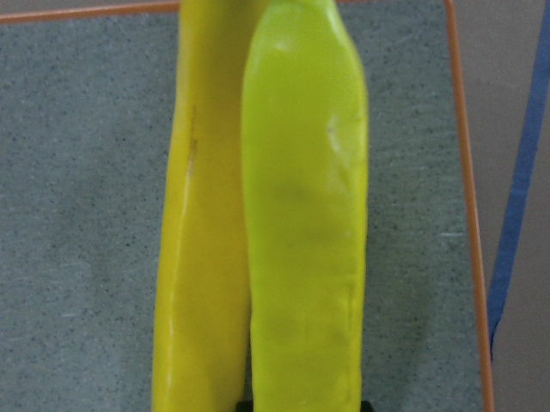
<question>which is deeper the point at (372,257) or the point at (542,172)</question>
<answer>the point at (542,172)</answer>
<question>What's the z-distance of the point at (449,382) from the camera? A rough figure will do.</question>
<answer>16 cm</answer>
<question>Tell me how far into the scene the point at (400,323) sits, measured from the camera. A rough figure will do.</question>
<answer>16 cm</answer>
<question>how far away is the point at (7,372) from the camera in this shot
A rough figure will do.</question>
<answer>15 cm</answer>
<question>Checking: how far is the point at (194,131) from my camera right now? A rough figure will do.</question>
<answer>14 cm</answer>
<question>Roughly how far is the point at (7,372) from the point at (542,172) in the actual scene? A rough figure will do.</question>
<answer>27 cm</answer>
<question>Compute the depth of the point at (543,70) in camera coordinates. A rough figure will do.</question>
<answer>22 cm</answer>
